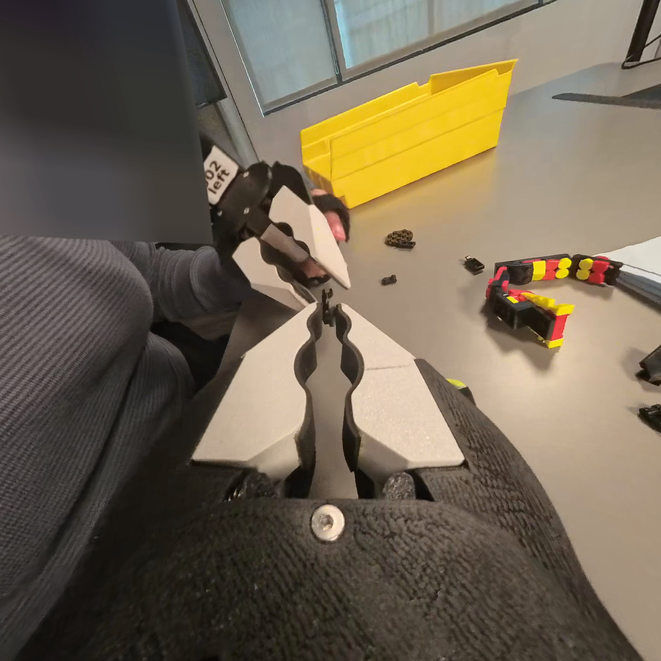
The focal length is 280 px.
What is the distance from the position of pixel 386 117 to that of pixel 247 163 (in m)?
2.419

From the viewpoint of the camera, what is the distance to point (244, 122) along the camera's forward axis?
237.1 centimetres

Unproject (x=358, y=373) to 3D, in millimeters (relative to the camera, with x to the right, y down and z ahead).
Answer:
(10, 15, 94)

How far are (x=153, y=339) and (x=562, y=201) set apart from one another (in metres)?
0.449

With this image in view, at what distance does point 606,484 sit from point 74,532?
28.4 cm

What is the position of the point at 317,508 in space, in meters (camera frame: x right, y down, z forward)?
(-0.002, 0.034, 0.052)

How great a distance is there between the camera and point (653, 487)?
0.118m

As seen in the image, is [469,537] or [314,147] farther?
[314,147]

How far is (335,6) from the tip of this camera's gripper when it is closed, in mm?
3048

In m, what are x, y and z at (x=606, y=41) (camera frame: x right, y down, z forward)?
(2.144, -2.245, 2.154)

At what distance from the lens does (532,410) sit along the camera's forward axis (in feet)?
0.506

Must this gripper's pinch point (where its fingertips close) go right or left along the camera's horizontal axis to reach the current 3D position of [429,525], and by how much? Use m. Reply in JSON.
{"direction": "right", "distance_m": 0.018}

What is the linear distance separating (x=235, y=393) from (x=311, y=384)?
0.444 ft

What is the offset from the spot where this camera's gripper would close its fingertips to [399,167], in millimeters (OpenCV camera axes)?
(106, -236, 270)

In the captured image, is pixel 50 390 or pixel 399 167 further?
pixel 399 167

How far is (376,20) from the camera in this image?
82.85 inches

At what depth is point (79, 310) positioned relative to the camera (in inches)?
7.15

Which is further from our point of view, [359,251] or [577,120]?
[577,120]

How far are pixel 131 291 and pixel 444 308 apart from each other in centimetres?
25.8

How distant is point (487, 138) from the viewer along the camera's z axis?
1.431 ft

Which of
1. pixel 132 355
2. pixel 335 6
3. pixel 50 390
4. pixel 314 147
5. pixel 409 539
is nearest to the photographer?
pixel 409 539

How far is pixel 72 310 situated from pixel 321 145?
52.5 centimetres

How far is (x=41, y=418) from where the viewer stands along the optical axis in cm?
14.6

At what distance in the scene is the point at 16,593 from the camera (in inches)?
5.48

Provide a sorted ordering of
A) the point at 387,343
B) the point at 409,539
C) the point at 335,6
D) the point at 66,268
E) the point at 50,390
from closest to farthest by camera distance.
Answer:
the point at 409,539 < the point at 387,343 < the point at 50,390 < the point at 66,268 < the point at 335,6

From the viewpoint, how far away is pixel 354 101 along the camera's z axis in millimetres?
2340

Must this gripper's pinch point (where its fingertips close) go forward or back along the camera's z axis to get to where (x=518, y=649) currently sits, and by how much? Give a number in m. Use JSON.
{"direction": "back", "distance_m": 0.116}
